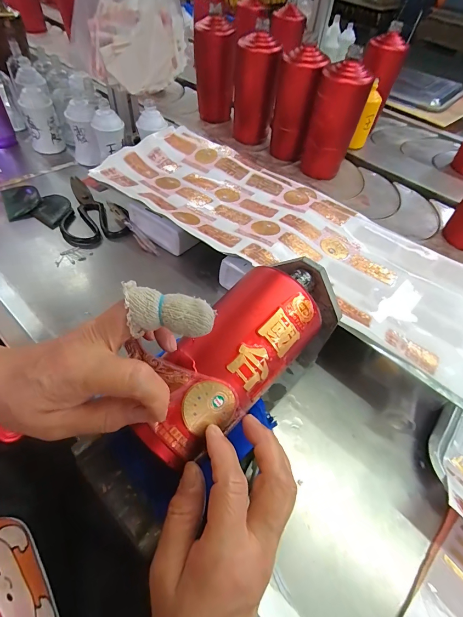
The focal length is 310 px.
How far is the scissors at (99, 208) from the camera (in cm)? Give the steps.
Opposite edges: (70, 176), (128, 236)
True size across the view ~ 14.0 cm
Size in pixels = sqrt((128 - 70)**2 + (236 - 176)**2) = 83 px
Distance from the camera = focal length * true size / size in pixels = 310 * 14.0 / 83 = 52.3 cm
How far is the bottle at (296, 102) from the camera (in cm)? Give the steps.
Opposite edges: (310, 43), (275, 158)
True size across the view ~ 23.2 cm
Size in pixels = sqrt((310 - 275)**2 + (158 - 43)**2) = 120 px
Distance from the camera = focal length * true size / size in pixels = 310 * 23.2 / 120 = 59.9 cm
